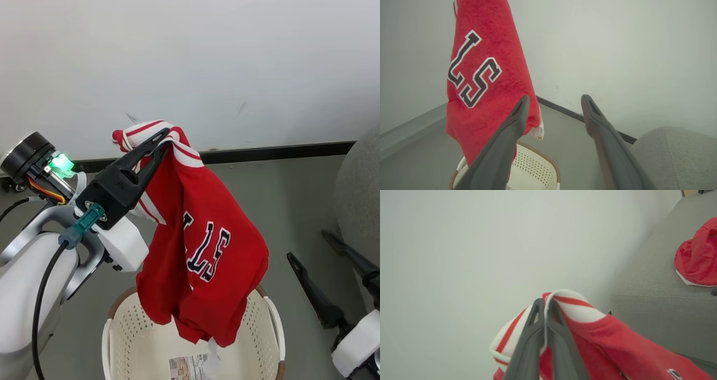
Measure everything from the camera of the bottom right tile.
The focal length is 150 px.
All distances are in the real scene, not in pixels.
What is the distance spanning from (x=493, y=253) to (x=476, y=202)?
0.203m

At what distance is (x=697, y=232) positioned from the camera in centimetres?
41.7

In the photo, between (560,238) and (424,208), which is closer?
(424,208)

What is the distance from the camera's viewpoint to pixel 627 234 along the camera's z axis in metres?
1.065

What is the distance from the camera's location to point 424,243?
497mm

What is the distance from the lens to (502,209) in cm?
62.0

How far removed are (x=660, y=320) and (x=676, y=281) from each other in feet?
0.447

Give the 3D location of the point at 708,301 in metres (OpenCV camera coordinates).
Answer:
(0.416, 0.044, 0.379)

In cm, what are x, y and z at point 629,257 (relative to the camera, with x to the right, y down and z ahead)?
(57.7, -19.4, 107.3)

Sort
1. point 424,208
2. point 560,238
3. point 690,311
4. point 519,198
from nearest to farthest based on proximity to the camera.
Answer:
point 690,311 < point 424,208 < point 519,198 < point 560,238

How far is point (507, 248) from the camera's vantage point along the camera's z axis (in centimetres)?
64.1

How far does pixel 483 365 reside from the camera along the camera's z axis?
61.0cm

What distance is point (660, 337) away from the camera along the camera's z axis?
0.531 meters

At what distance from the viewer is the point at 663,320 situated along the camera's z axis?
489 mm

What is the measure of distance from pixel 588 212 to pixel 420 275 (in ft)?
2.796

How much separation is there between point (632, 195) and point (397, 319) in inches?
58.09

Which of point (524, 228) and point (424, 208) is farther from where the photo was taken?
point (524, 228)

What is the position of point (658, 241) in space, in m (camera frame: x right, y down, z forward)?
(0.516, -0.205, 0.701)

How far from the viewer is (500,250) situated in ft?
2.054

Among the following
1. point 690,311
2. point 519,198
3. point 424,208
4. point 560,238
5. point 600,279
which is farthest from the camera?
point 600,279

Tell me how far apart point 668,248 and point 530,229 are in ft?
1.921

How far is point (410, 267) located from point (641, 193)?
4.952 ft

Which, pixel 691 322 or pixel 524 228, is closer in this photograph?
pixel 691 322
